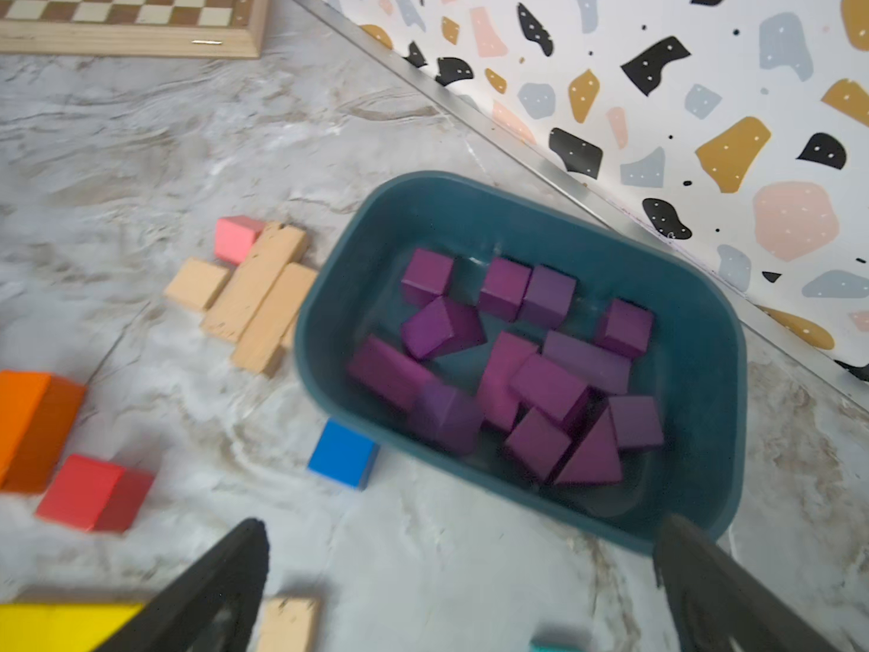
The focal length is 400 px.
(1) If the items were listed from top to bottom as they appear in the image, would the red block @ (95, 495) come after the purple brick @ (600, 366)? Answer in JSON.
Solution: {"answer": "yes"}
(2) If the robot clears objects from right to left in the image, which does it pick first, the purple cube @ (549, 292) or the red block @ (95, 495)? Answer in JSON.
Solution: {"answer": "the purple cube"}
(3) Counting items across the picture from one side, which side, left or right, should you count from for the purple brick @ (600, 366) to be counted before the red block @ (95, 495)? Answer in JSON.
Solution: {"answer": "right"}
